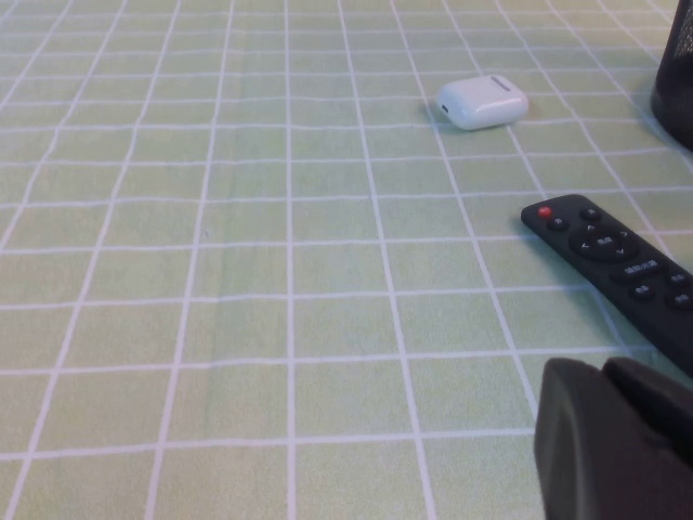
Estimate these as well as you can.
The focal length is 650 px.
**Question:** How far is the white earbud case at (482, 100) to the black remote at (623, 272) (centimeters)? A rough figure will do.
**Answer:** Somewhere around 17 centimeters.

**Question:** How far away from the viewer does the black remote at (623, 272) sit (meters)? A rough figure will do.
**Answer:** The camera is 0.30 meters from the black remote at (623, 272).

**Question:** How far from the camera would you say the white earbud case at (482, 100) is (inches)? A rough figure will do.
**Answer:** That's 16 inches.

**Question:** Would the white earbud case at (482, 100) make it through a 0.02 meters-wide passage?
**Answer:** Nope

